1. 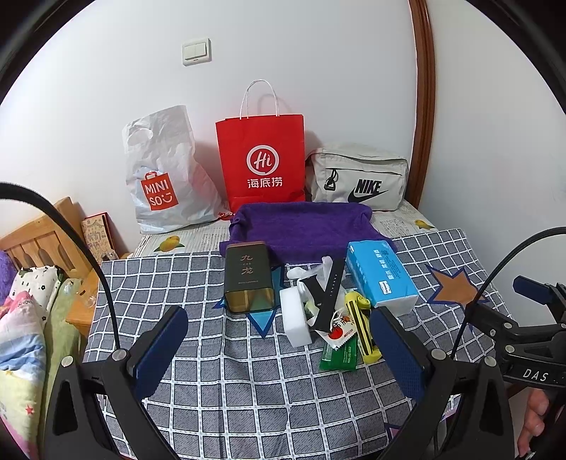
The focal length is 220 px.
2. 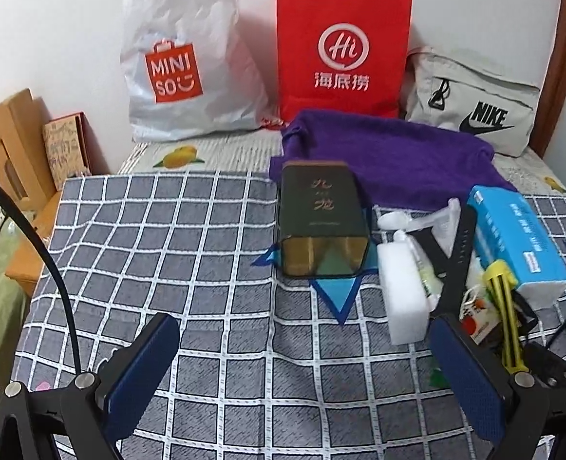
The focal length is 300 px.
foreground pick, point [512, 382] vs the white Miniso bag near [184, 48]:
point [512, 382]
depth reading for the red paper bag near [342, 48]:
43 centimeters
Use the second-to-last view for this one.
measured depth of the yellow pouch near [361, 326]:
26 centimeters
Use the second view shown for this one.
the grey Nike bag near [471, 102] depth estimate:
45 centimeters
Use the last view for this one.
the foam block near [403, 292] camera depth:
22 centimeters
